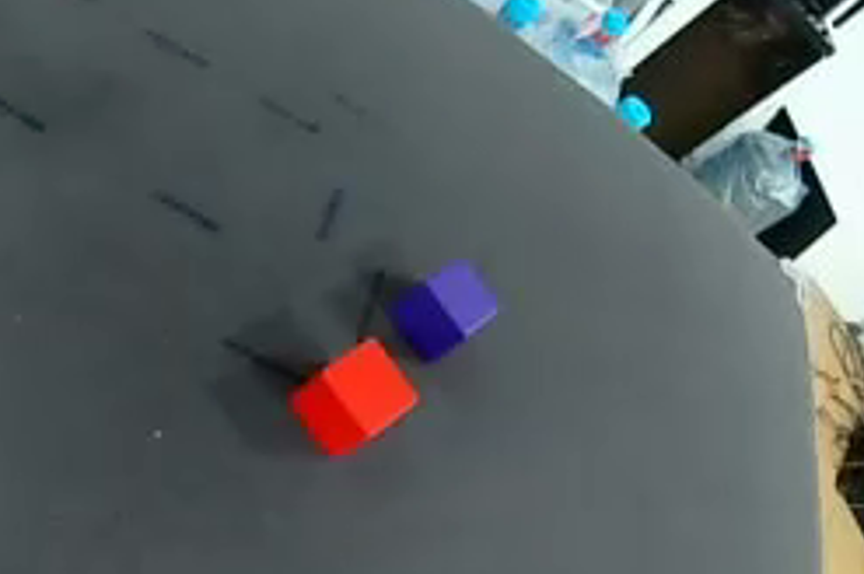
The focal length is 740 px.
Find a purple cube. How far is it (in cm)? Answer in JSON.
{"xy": [438, 313], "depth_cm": 31.3}
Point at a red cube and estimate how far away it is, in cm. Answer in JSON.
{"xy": [362, 390], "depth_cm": 26.7}
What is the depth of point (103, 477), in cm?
22.2
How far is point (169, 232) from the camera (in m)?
0.273
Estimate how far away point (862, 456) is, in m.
2.170
